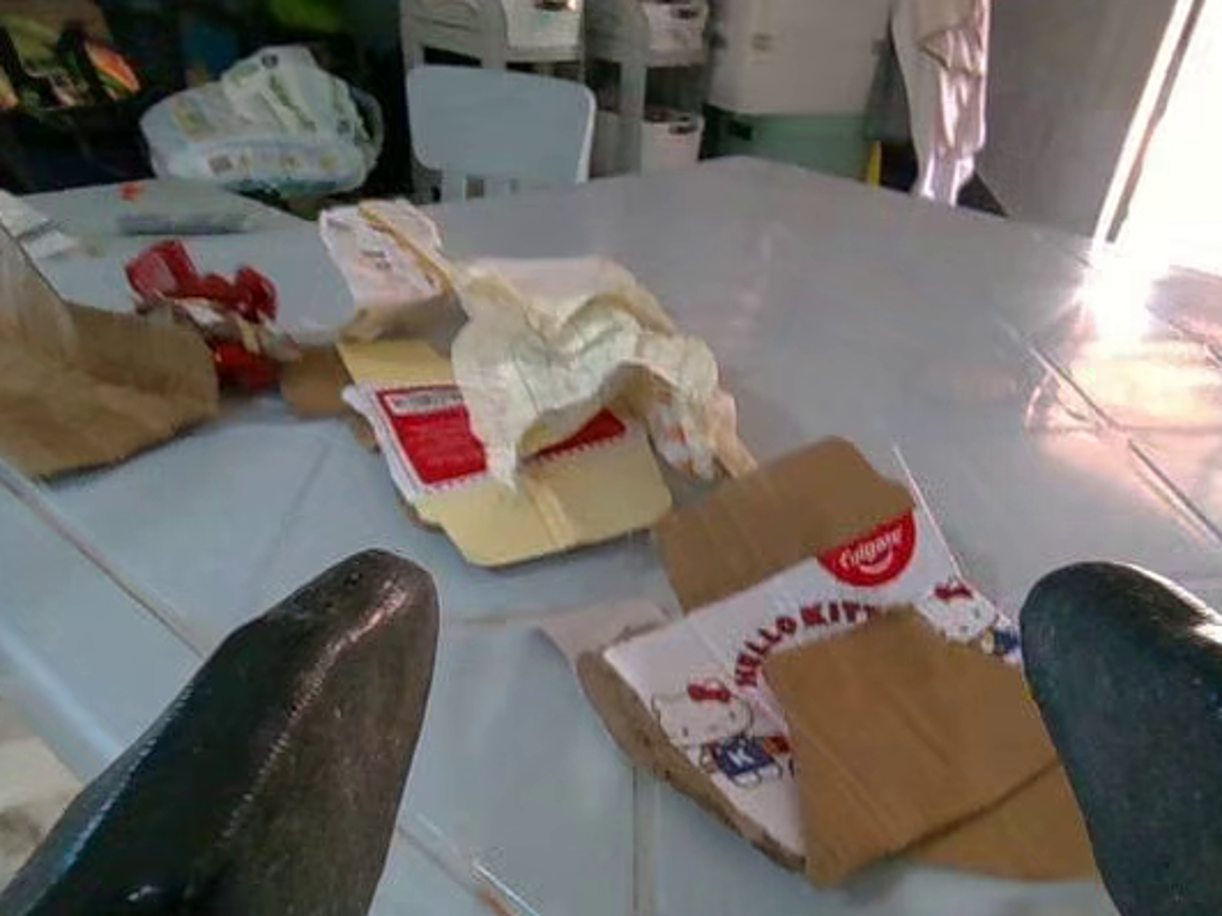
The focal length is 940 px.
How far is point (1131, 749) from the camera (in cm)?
8.2
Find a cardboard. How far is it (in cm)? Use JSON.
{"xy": [67, 385], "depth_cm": 33.6}
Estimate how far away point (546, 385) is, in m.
0.323
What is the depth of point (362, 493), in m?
0.312
